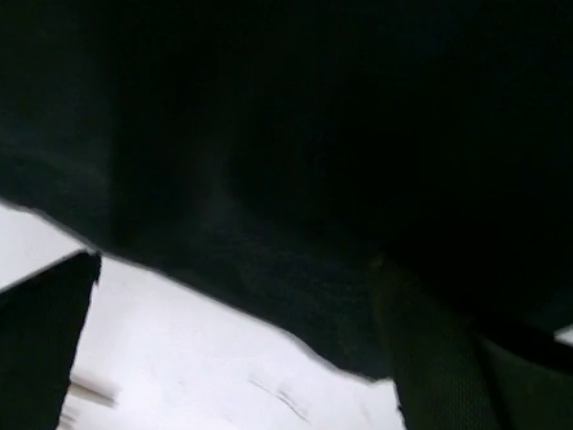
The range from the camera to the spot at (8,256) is 213 mm.
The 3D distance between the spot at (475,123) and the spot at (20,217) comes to 164 mm.
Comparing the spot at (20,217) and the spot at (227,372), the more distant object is the spot at (227,372).
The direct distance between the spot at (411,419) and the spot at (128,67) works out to 108 mm.
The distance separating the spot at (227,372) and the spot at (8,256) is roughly 111 mm.
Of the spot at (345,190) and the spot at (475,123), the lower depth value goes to the spot at (475,123).
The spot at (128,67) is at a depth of 122 mm.
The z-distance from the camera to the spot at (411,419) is 120 mm.
